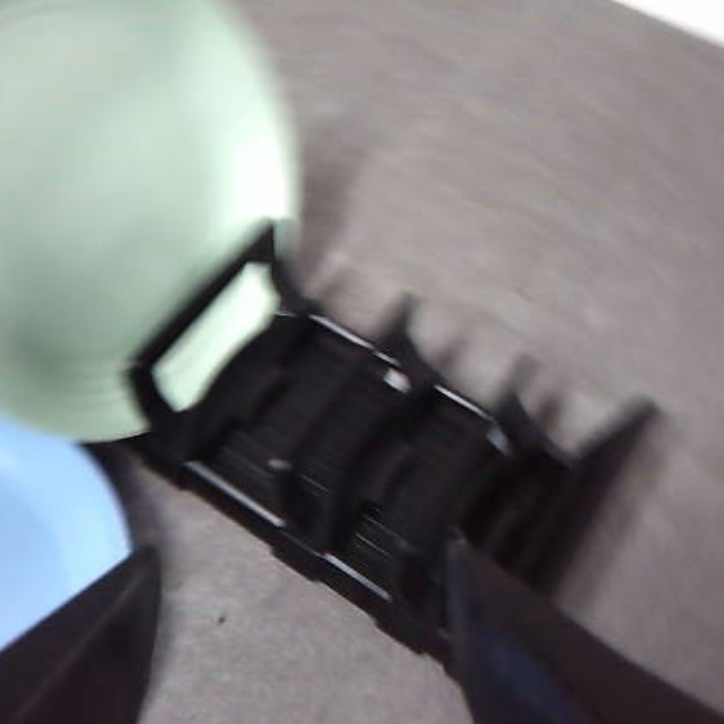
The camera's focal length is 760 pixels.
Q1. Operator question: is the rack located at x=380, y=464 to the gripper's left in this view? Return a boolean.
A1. False

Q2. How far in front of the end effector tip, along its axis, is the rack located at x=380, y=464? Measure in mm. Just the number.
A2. 213

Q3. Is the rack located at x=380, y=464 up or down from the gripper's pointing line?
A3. down

